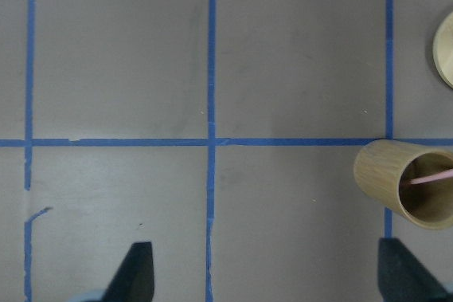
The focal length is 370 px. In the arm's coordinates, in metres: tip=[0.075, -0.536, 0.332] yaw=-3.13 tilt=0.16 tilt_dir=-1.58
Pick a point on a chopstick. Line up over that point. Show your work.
Chopstick: pixel (451, 172)
Spot straight below the gripper: (245, 171)
Gap right in the picture ≈ 0.209 m
Gap up in the picture ≈ 0.007 m
Picture right, in the arm's axes = (cos(yaw), sin(yaw)) = (cos(-3.13), sin(-3.13)) = (-1.000, -0.012)
Picture up, in the arm's axes = (-sin(yaw), cos(yaw)) = (0.012, -1.000)
Move = gap right × picture right + gap up × picture up = 0.209 × (-1.000, -0.012) + 0.007 × (0.012, -1.000) = (-0.209, -0.010) m
Target = tip + move = (0.075, -0.536) + (-0.209, -0.010) = (-0.134, -0.546) m
Length of the move = √((-0.209)² + (-0.010)²) = 0.209 m
Lined up to begin with (within 0.02 m)? 0.209 ≥ 0.02, so no
